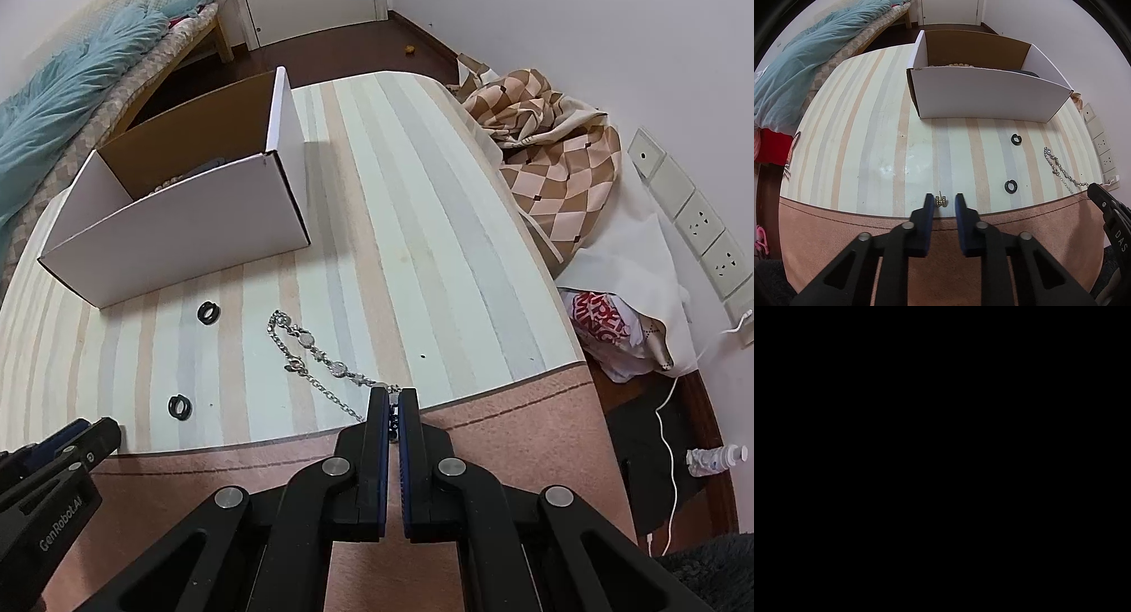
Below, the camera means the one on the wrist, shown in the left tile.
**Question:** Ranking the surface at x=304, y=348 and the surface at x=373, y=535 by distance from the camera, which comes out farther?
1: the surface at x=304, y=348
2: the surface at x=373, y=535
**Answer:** 1

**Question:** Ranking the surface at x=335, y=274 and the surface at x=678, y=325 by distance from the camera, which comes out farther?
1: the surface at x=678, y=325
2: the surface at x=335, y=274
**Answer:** 1

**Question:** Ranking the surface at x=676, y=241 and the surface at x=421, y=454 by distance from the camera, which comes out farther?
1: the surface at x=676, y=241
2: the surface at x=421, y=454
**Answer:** 1

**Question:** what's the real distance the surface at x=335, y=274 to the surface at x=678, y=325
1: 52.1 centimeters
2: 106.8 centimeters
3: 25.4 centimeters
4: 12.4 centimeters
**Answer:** 1

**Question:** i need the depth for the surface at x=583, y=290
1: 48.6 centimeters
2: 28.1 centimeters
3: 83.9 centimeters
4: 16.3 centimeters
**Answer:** 1

